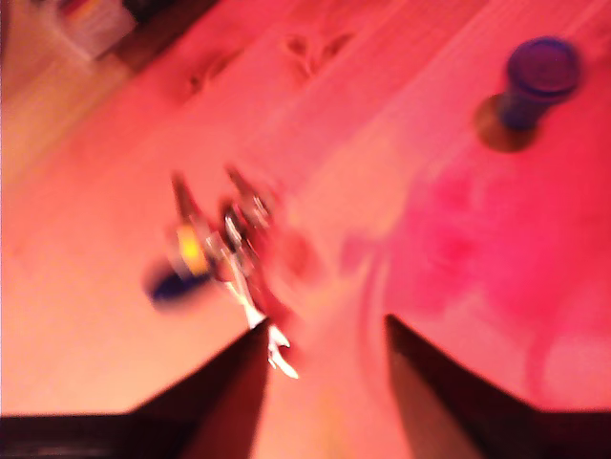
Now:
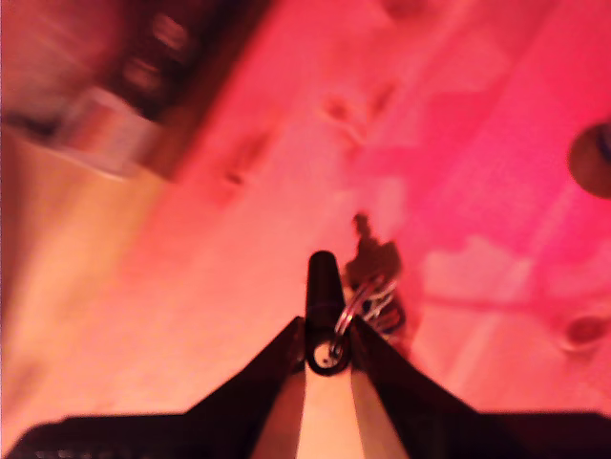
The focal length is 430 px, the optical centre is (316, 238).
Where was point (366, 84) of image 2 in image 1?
[327, 30]
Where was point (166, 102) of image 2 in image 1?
[152, 3]
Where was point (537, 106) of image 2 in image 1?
[459, 73]
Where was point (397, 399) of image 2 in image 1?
on the gripper
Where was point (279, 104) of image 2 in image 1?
[250, 32]
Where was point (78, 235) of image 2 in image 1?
[42, 107]
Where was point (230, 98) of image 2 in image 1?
[210, 19]
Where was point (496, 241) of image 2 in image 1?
[402, 171]
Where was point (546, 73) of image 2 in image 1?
[471, 49]
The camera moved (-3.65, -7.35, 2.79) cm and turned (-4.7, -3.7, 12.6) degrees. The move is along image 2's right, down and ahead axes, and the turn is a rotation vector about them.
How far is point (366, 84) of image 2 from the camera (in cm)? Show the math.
In image 1: (327, 30)
Lens distortion: small
With the camera's turn undone = (327, 30) rotated by (4.7, 3.7, -12.6) degrees = (304, -16)
Disparity in y = -16 − 84 = -100 px
Pixels from centre = -16 − 238 = -254 px
Depth = (focal length × move down − pixels from centre × move ahead) ÷ disparity = (430 × (-7.35) − (-254) × 2.79) ÷ (-100) = (-3160.5 − (-708.66)) ÷ (-100) = -2451.84 ÷ (-100) = 24.5 cm
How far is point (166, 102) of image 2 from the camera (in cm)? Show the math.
In image 1: (152, 3)
Lens distortion: small
With the camera's turn undone = (152, 3) rotated by (4.7, 3.7, -12.6) degrees = (125, 2)
Disparity in y = 2 − 102 = -100 px
Pixels from centre = 2 − 238 = -236 px
Depth = (focal length × move down − pixels from centre × move ahead) ÷ disparity = (430 × (-7.35) − (-236) × 2.79) ÷ (-100) = (-3160.5 − (-658.44)) ÷ (-100) = -2502.06 ÷ (-100) = 25.0 cm
